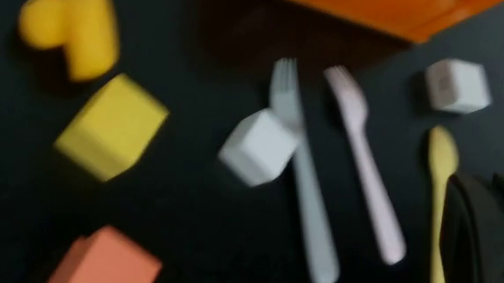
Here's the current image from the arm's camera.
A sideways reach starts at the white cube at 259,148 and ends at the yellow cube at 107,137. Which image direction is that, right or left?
left
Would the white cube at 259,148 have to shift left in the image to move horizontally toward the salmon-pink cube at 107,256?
yes
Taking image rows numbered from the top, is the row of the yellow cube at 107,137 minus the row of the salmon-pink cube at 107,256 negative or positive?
negative
